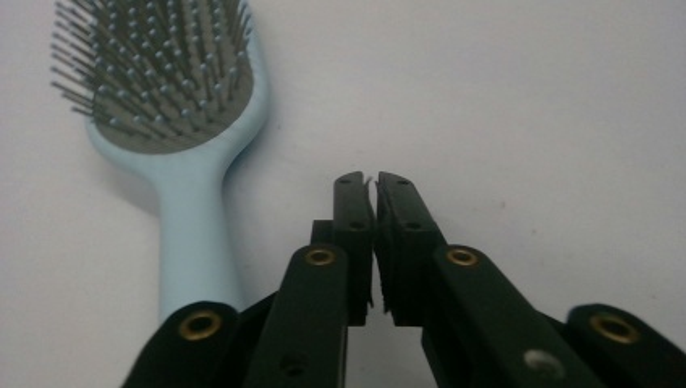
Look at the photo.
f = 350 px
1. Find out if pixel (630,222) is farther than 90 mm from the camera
Yes
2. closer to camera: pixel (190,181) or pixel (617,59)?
Pixel (190,181), by the look of it.
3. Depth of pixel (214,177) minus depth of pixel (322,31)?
-60 mm.
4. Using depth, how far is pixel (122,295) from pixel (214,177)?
I'd say 52 mm.
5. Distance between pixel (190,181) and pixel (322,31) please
Just about 110 mm.
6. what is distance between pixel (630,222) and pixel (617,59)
Approximately 94 mm.
